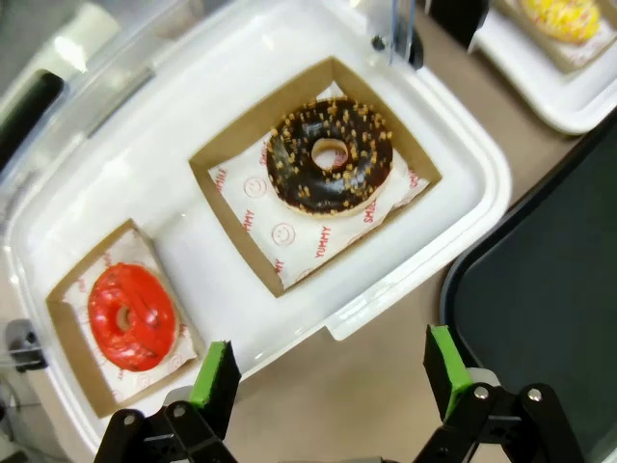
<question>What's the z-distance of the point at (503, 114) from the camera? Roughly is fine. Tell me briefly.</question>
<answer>10 inches.</answer>
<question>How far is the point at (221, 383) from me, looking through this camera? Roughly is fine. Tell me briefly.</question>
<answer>The camera is 5 inches from the point at (221, 383).</answer>
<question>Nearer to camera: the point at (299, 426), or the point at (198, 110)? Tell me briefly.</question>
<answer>Pretty sure it's the point at (299, 426).</answer>
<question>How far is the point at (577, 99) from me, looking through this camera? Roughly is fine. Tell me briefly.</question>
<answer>That's 9 inches.</answer>
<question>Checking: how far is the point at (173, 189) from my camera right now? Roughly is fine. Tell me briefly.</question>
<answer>Its depth is about 12 inches.</answer>
